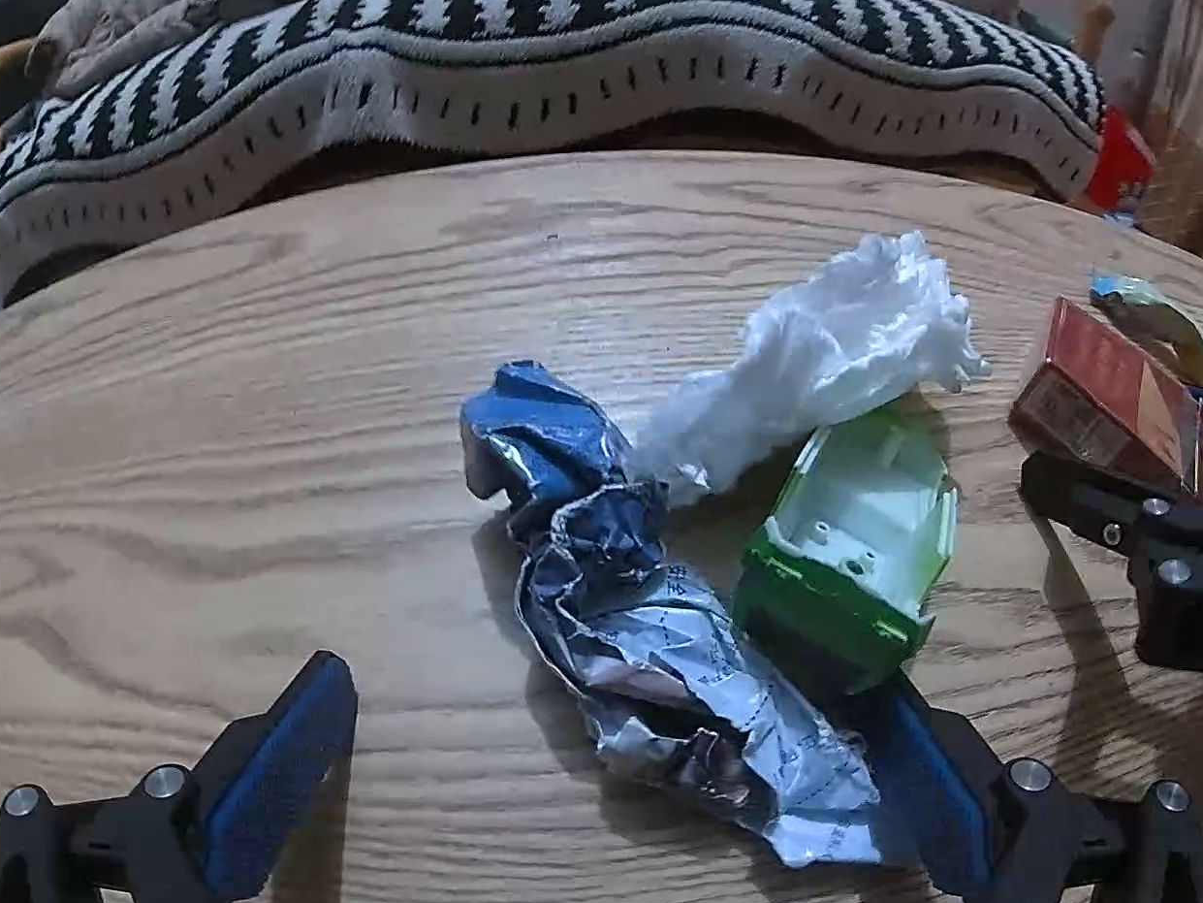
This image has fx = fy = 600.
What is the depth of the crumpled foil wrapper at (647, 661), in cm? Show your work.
True size ≈ 3.0 cm
Edges: (581, 713), (723, 604)
Apparent size = √((723 − 581)² + (713 − 604)²) = 179 px
Depth = focal length × true size / apparent size = 600 × 3.0 / 179 = 10.1 cm
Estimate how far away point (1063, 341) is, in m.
0.138
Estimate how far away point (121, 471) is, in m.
0.147
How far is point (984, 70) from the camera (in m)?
0.472
